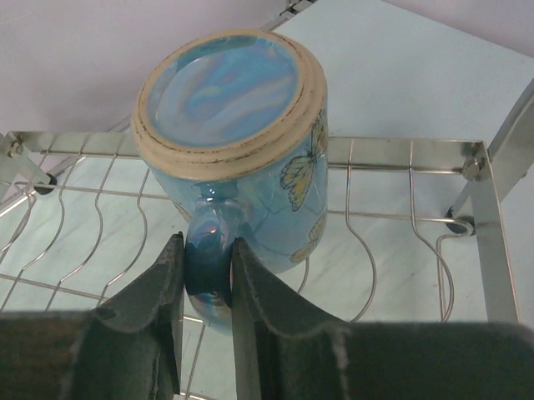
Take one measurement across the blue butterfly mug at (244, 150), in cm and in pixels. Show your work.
True span ≈ 11.5 cm
Endpoints: (205, 37), (285, 269)
Span in pixels = √((285 − 205)² + (269 − 37)²) = 245 px
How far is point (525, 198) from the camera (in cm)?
25.2
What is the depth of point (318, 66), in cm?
13.9
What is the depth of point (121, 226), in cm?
32.6
